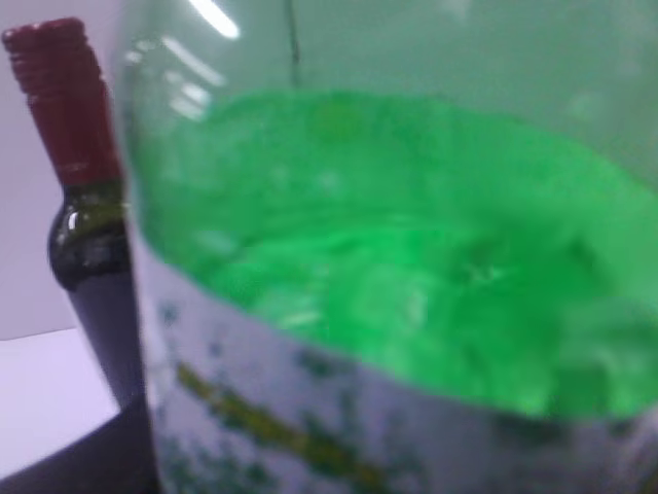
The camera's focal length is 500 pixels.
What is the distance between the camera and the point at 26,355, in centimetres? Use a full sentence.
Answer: The point at 26,355 has a depth from the camera of 37.4 centimetres.
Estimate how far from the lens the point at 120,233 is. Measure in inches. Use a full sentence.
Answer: The point at 120,233 is at a depth of 8.0 inches.
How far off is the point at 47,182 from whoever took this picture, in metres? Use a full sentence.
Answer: The estimated depth of the point at 47,182 from the camera is 0.370 metres.
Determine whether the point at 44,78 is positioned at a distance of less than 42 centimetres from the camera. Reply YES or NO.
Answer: YES
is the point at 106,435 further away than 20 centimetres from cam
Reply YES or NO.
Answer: NO
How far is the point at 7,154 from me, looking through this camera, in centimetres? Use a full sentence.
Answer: The point at 7,154 sits 35.7 centimetres from the camera.
